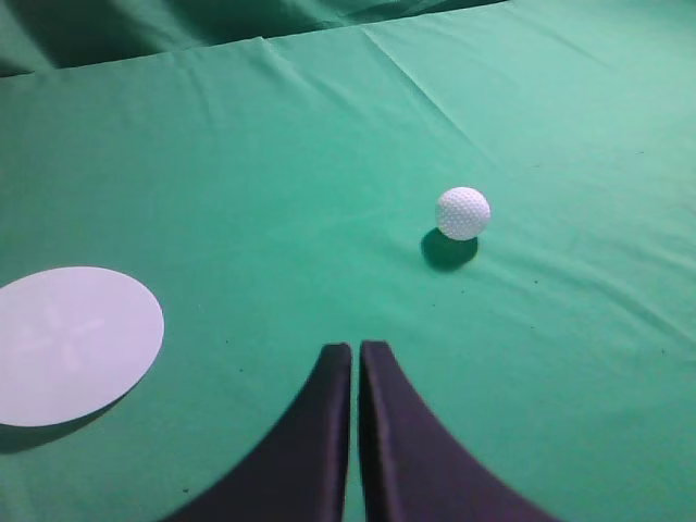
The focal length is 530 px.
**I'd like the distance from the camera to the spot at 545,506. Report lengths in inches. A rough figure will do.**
Approximately 11 in.

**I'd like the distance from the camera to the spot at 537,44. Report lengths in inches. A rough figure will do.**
Approximately 26 in.

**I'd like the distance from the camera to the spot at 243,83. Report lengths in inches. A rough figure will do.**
Approximately 23 in.

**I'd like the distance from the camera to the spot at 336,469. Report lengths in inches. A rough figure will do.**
Approximately 3 in.

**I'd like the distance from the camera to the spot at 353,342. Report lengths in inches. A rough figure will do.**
Approximately 13 in.

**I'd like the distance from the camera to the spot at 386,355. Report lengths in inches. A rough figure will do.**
Approximately 4 in.

